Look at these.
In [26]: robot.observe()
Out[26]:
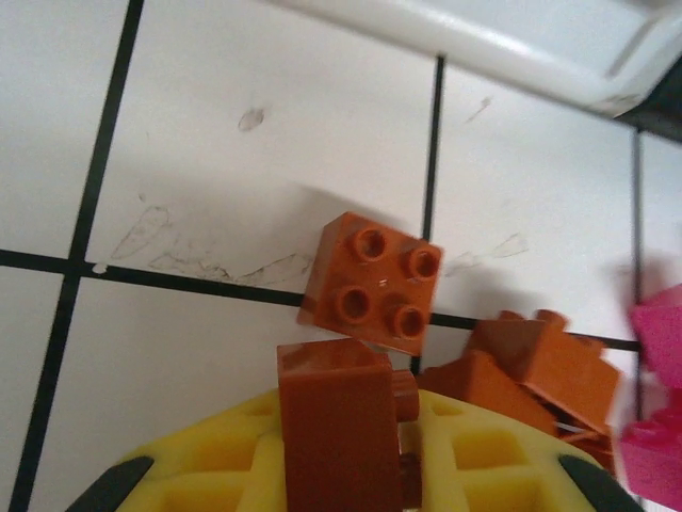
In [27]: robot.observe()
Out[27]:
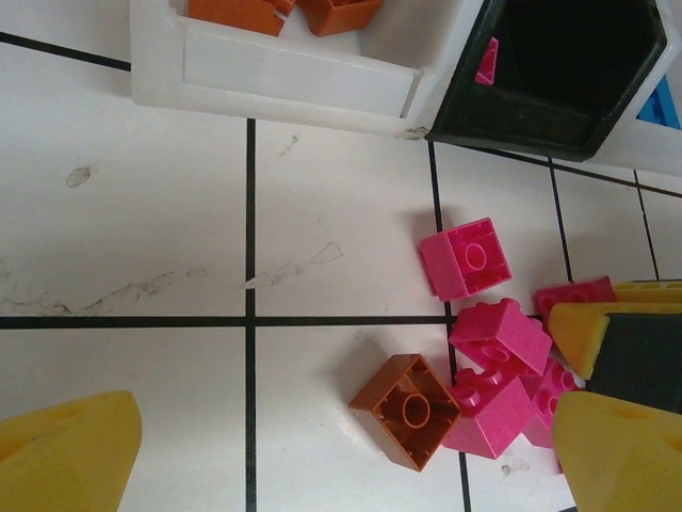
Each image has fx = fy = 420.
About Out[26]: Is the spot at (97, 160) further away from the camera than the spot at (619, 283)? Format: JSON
{"result": false}
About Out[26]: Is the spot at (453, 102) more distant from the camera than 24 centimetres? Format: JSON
{"result": false}
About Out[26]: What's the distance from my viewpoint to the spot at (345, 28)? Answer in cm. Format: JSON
{"result_cm": 14}
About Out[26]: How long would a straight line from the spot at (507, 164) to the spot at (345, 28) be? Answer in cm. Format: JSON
{"result_cm": 8}
